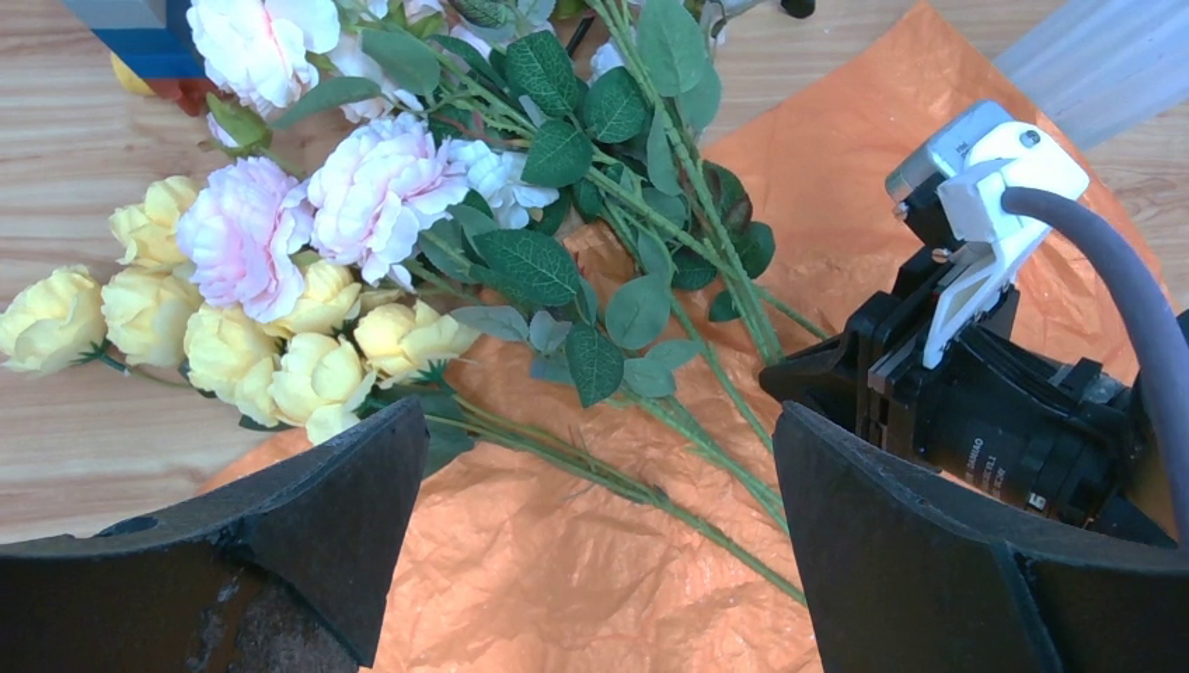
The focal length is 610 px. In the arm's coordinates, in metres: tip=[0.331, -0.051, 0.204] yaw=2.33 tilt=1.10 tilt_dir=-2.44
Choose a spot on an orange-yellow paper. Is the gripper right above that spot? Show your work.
Orange-yellow paper: at (555, 581)
Where the gripper would land: (559, 442)
Offset right in the image ≈ 0.000 m
Offset up in the image ≈ -0.073 m
Image right, in the arm's axes = (cos(yaw), sin(yaw)) = (cos(2.33), sin(2.33)) = (-0.688, 0.725)
Image up, in the arm's axes = (-sin(yaw), cos(yaw)) = (-0.725, -0.688)
Move = offset right × image right + offset up × image up = 0.000 × (-0.688, 0.725) + (-0.073) × (-0.725, -0.688) = (0.053, 0.050) m
Target = tip + move = (0.331, -0.051) + (0.053, 0.050) = (0.384, -0.001) m
Length of the move = √(0.053² + 0.050²) = 0.073 m
Lined up (within 0.02 m)? 0.073 ≥ 0.02, so no
